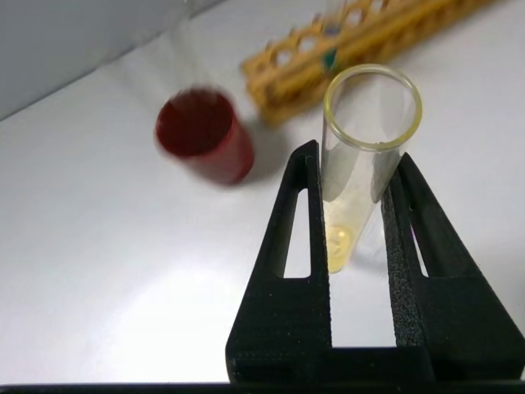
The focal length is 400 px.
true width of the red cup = 10.6 cm.
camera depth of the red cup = 42.4 cm.
